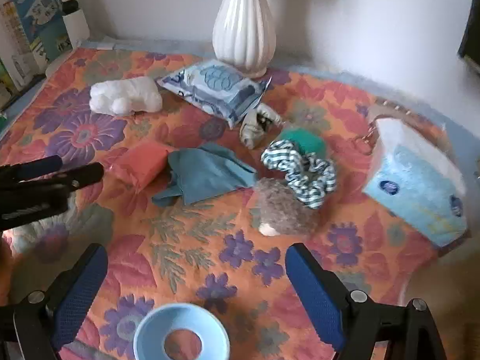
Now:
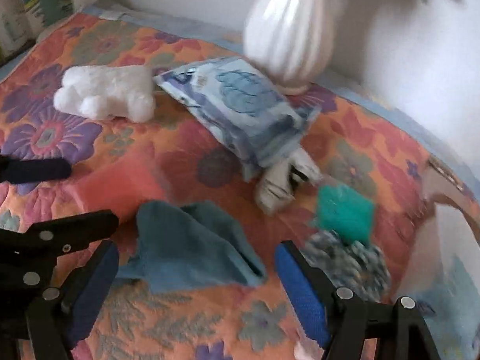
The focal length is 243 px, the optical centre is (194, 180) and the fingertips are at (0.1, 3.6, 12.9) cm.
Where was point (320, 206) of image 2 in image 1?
[283, 136]
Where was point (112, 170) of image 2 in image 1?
[142, 144]
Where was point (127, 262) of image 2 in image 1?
[166, 189]
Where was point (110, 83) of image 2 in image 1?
[129, 88]
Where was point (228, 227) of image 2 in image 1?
[228, 153]
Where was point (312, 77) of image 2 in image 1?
[266, 62]
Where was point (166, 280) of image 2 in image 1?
[195, 191]
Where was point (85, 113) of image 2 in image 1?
[116, 110]
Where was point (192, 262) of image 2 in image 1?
[209, 175]
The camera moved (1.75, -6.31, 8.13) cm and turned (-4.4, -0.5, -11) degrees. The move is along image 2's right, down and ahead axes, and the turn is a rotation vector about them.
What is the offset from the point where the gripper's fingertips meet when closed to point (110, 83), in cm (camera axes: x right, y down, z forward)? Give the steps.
In image 1: (129, 88)
Lens distortion: too large to triangulate
Estimated depth: about 17.8 cm
Right of the camera: about -6.9 cm
Down from the camera: about -7.9 cm
Offset = (right, down, depth) - fingertips = (-6.9, -7.9, 17.8) - (0.1, 3.6, 12.9) = (-7.0, -11.5, 4.9) cm
Would the fingertips close on that exact spot? no
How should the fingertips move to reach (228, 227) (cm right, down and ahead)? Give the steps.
In image 1: (228, 153)
Lens distortion: small
Corrected for the turn = (228, 153) rotated by (4.4, 0.5, 11) degrees = (237, 141)
Shift in y = 141 - 227 = -86 px
Pixels from centre = 141 - 180 = -39 px
Depth = (focal length * move down - pixels from centre * move ahead) / shift = (243 * (-6.31) - (-39) * 8.13) / (-86) = (-1533.33 - (-317.07)) / (-86) = -1216.26 / (-86) = 14.1 cm
Right of the camera = (x - centre x) * depth / focal length = (228 - 194) * 14.1 / 243 = 2.0 cm
Down from the camera = (y - centre y) * depth / focal length = (227 - 180) * 14.1 / 243 = 2.7 cm
Offset = (right, down, depth) - fingertips = (2.0, 2.7, 14.1) - (0.1, 3.6, 12.9) = (1.9, -0.9, 1.2) cm
Would the fingertips close on that exact spot? maybe
